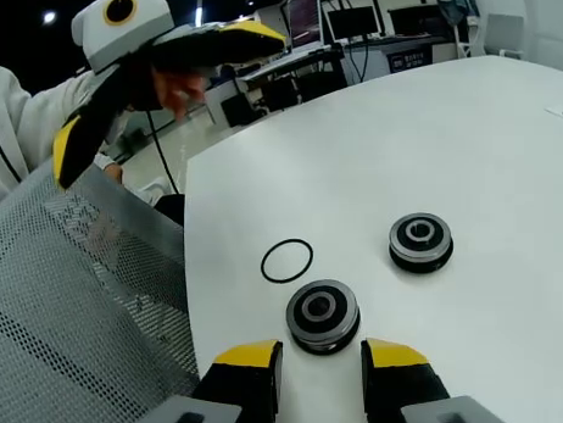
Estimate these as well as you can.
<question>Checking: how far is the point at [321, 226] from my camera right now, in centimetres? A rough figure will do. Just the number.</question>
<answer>22</answer>
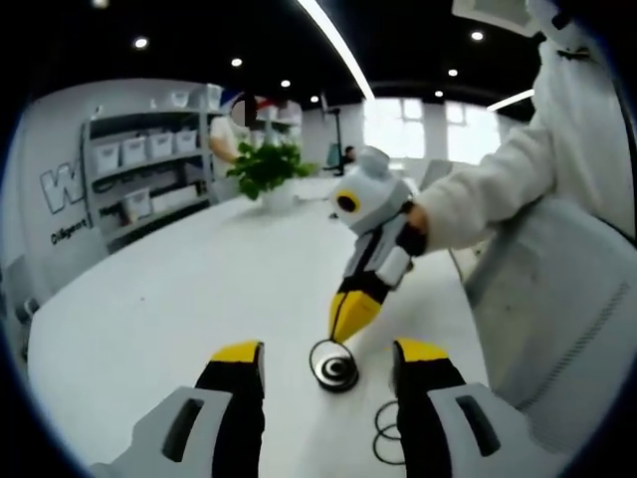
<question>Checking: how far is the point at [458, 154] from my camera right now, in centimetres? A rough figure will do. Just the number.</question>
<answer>403</answer>
